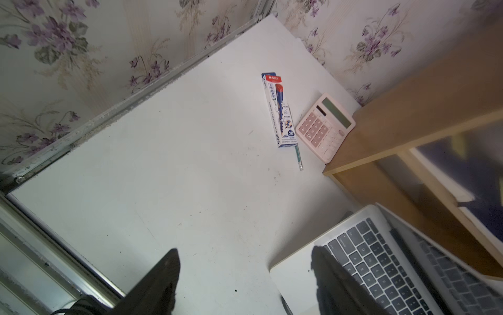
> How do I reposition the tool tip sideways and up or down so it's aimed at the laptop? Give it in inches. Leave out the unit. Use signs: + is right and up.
[10.7, -8.1]
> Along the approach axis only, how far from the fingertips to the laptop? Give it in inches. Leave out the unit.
4.2
